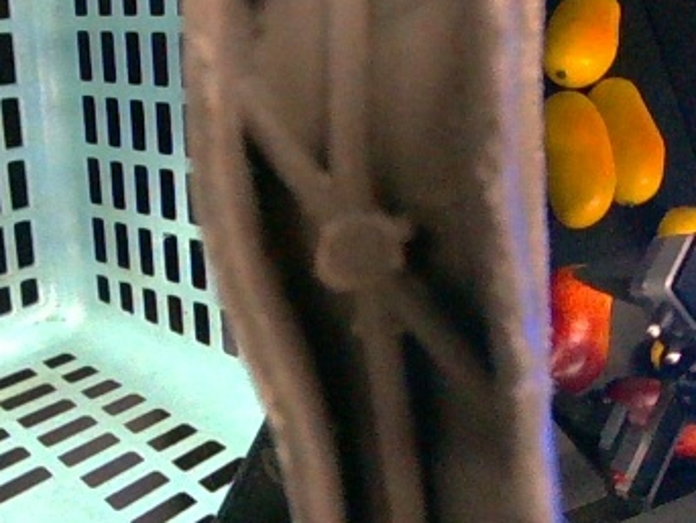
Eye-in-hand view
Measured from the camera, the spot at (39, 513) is 10 in away.
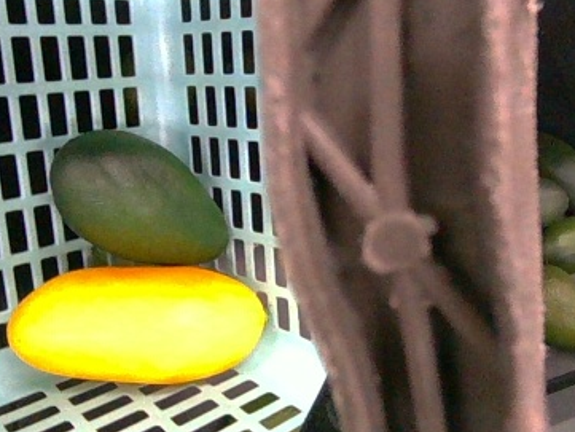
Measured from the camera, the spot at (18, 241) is 12 in away.
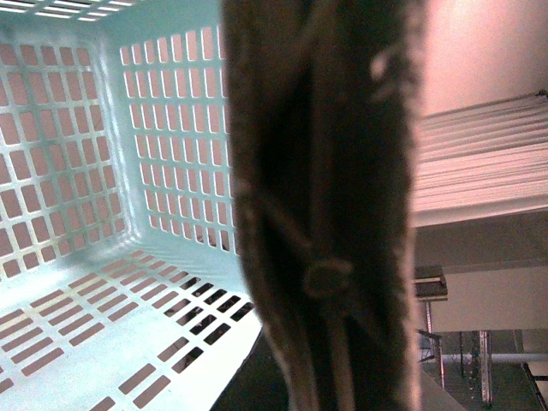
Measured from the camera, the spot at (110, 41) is 11 in away.
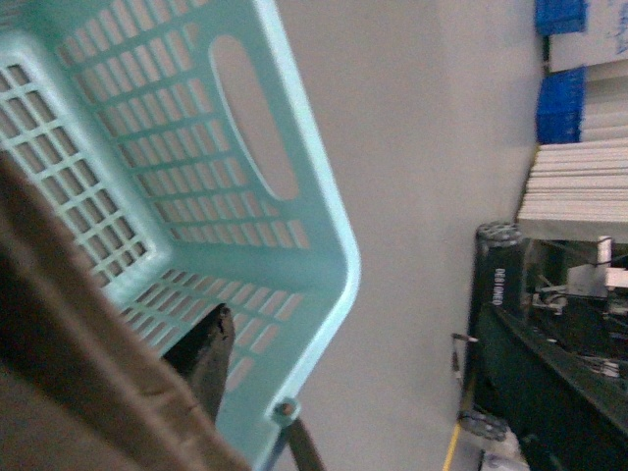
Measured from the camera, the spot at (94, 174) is 13 in away.
